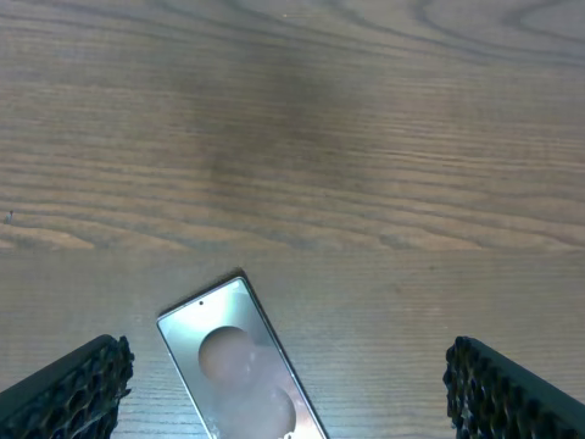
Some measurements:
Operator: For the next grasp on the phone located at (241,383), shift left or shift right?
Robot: left
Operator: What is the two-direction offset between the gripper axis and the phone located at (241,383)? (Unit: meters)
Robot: left: 0.038, down: 0.183
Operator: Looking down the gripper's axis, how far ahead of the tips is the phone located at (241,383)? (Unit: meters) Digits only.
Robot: 0.154
